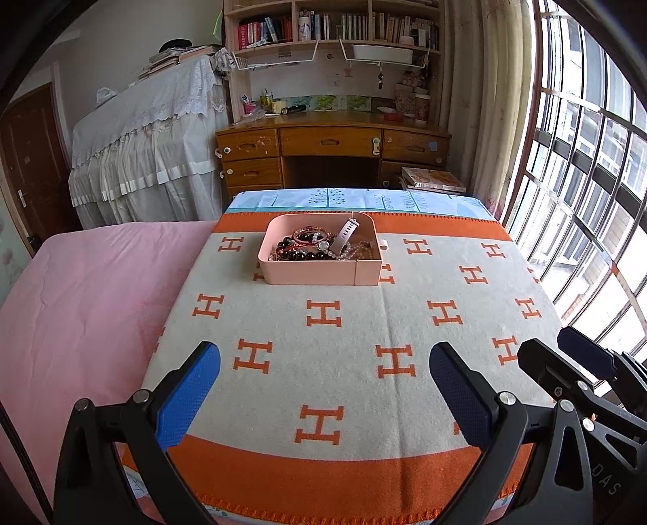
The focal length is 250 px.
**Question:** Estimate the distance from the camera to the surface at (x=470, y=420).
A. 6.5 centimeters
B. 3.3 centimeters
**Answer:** A.

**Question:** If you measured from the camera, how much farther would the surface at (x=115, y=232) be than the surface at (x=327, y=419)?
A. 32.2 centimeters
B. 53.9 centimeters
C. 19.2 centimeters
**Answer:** B.

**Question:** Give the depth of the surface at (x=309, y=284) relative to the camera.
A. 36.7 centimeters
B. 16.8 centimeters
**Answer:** A.

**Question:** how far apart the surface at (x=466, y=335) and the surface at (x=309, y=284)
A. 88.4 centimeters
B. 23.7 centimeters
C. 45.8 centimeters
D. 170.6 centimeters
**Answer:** B.

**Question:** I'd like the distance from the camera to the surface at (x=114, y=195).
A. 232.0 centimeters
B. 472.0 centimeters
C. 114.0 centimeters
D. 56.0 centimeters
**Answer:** C.

